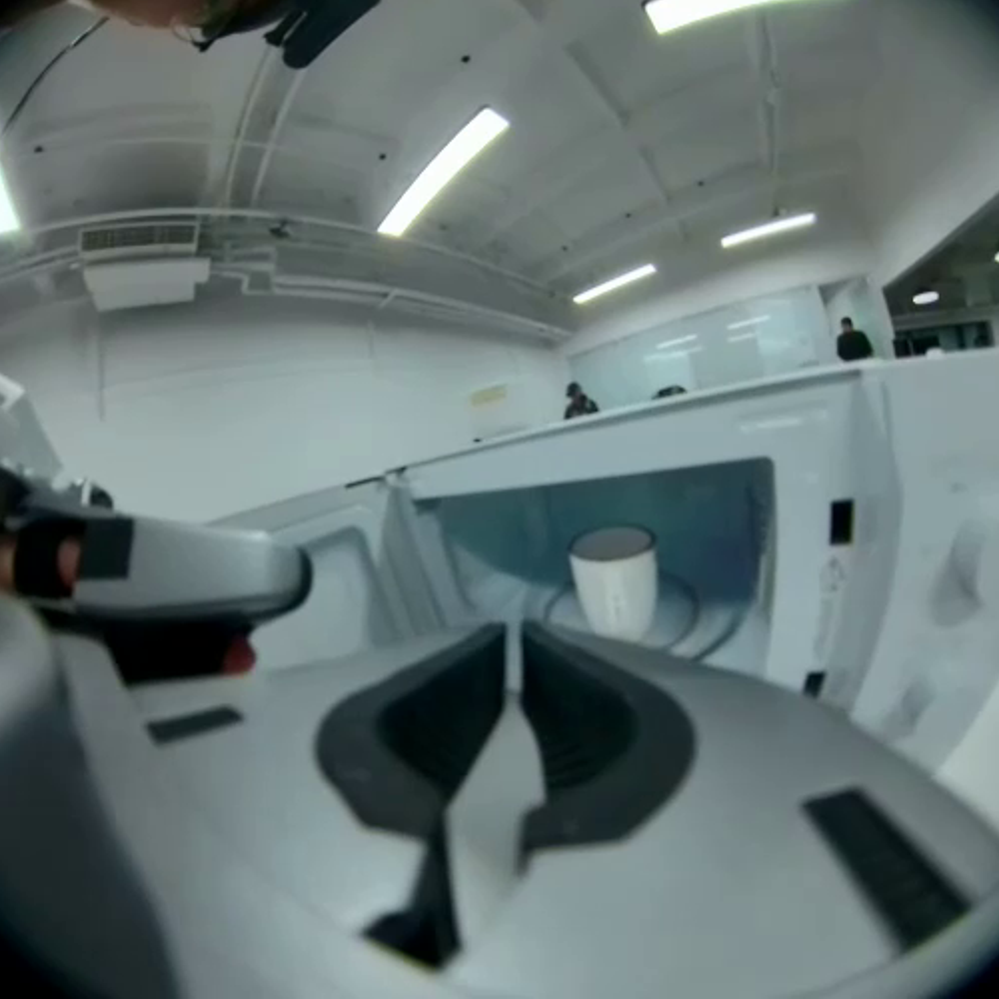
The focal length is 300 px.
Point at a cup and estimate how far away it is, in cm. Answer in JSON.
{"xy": [614, 576], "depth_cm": 22.0}
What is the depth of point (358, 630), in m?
0.237
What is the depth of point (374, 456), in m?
2.917
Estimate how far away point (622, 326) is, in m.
4.689
